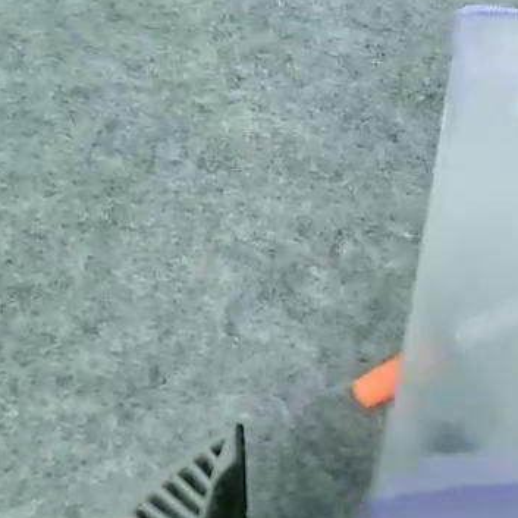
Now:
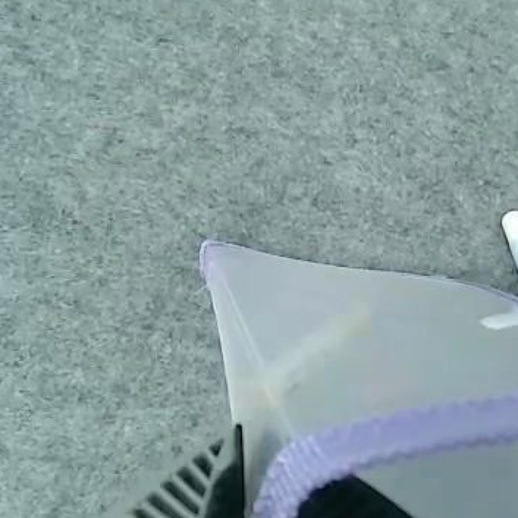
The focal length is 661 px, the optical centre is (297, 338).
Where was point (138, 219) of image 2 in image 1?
out of view
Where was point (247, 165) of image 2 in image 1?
[93, 132]
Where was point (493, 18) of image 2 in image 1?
out of view
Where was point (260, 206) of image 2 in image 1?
[123, 181]
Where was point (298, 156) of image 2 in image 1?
[166, 109]
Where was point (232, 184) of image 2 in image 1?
[76, 160]
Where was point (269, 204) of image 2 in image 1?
[135, 177]
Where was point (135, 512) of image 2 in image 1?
on the gripper
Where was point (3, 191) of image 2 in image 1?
out of view
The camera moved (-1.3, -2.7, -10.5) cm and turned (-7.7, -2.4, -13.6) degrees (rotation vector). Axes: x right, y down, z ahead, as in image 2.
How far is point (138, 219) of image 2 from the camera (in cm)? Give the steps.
Same point in image 1: out of view, so can't triangulate
Depth ≈ 29.9 cm
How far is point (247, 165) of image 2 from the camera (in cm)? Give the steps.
Same point in image 1: (93, 132)
Lens distortion: small
Without the rotation = (93, 132) rotated by (7.7, 2.4, 13.6) degrees = (179, -9)
Shift in y = -9 - 165 = -174 px
Pixels from centre = -9 - 338 = -347 px
Depth = (focal length * move down - pixels from centre * move ahead) / shift = (661 * (-2.7) - (-347) * (-10.5)) / (-174) = (-1784.7 - 3643.5) / (-174) = -5428.2 / (-174) = 31.2 cm
